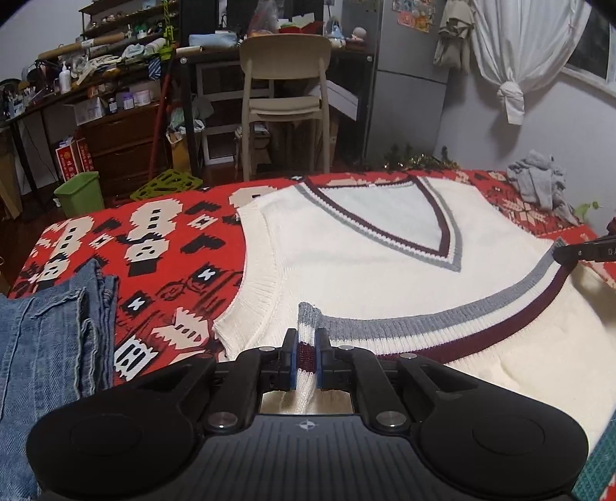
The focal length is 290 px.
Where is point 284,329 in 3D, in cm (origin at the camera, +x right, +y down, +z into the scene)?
(-1.6, 4.2, 19.4)

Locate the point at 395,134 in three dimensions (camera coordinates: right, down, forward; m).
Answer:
(0.506, -0.778, 1.478)

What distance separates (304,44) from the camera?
2.591ft

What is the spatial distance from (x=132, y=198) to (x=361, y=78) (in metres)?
1.357

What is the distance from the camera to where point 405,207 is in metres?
0.333

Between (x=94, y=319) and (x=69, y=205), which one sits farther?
(x=69, y=205)

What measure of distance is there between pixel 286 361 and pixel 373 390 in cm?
4.1

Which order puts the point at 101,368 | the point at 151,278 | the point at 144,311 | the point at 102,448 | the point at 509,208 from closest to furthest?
the point at 102,448, the point at 101,368, the point at 144,311, the point at 151,278, the point at 509,208

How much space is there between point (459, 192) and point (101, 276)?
1.515 ft

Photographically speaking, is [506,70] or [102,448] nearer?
[102,448]

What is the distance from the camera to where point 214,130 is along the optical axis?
1513 millimetres

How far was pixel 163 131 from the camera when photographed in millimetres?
1253

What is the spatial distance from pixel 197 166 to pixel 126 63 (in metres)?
0.724

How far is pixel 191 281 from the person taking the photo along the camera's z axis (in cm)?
23.4

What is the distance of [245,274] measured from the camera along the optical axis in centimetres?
22.6

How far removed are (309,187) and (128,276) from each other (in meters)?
0.234

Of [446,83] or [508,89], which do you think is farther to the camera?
[446,83]

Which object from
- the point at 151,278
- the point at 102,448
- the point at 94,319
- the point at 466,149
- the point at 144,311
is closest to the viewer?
the point at 102,448

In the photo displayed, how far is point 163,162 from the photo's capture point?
1353 millimetres

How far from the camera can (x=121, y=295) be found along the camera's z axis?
0.213 m

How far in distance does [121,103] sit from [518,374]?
5.826ft

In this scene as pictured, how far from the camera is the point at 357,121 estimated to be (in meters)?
1.462

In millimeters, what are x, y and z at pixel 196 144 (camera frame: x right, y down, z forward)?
(-568, -630, 1280)
